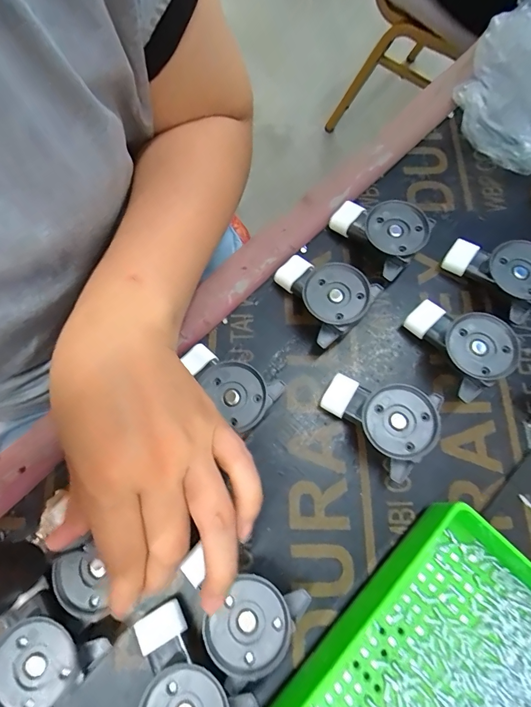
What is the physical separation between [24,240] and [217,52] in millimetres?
178

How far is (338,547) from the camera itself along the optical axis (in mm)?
226

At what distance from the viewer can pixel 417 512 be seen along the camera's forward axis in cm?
23.2

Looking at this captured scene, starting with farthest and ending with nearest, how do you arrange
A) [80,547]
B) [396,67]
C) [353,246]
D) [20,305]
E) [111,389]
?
[396,67], [353,246], [20,305], [80,547], [111,389]

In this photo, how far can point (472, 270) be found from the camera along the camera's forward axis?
0.268 meters

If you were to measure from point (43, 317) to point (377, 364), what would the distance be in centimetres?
22.2

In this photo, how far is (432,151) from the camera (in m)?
0.310

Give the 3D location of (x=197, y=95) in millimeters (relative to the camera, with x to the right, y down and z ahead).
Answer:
(-46, -175, 258)

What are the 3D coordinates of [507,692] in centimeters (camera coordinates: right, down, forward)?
(12.2, 17.0, 19.1)

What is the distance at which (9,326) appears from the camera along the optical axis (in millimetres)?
232

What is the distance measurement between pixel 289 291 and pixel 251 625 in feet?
0.647

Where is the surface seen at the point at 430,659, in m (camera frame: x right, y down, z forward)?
(0.086, 0.159, 0.197)

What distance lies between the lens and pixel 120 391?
17.6 centimetres

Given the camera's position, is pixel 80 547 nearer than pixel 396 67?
Yes

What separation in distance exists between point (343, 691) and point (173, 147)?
33.2cm

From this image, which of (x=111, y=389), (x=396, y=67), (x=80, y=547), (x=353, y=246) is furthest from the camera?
(x=396, y=67)

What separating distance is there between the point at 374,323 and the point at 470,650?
0.192 m

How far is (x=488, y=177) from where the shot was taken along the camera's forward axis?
12.06 inches

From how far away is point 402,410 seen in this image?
22.4 cm

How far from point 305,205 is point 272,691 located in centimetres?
30.8

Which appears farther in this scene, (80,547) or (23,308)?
(23,308)

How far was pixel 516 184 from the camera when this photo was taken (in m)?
0.305

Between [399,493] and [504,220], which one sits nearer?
[399,493]
